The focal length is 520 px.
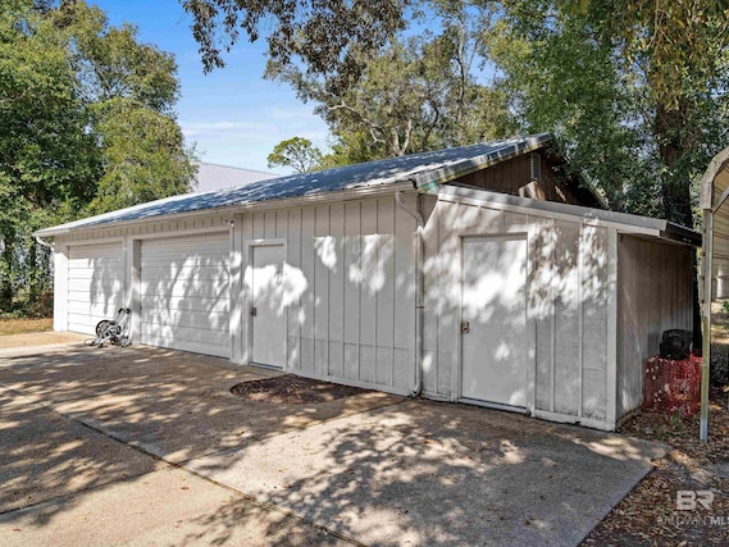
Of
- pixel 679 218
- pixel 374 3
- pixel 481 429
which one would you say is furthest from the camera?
pixel 679 218

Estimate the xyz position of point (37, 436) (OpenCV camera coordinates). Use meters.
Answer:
(-3.02, 1.50, 4.78)

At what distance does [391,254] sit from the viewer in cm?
670

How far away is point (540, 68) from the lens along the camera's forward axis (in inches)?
367

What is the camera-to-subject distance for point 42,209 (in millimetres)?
16098

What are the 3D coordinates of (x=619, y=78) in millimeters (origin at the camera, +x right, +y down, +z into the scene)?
(4146, -3169, 8631)

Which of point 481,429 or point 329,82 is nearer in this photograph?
point 481,429

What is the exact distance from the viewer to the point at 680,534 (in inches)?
124

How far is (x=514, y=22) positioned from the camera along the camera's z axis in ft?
33.6

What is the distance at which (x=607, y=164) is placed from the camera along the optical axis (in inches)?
343

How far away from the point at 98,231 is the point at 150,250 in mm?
2207

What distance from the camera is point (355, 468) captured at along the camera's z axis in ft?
13.4

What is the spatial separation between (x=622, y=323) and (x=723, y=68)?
4999mm

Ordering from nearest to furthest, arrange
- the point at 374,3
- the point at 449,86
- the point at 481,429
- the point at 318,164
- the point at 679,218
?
the point at 481,429
the point at 374,3
the point at 679,218
the point at 449,86
the point at 318,164

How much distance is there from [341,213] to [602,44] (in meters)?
4.94

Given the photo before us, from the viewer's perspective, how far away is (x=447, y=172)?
254 inches

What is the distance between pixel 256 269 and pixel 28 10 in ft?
48.4

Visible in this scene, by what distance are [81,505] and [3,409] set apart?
3.20 m

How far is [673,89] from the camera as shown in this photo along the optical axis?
17.5ft

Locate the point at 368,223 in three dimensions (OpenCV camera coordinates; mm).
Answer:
(50, -662, 6948)

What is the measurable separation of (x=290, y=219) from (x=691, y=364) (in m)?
5.47

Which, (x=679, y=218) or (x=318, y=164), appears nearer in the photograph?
(x=679, y=218)

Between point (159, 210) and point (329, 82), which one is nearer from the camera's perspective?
point (329, 82)
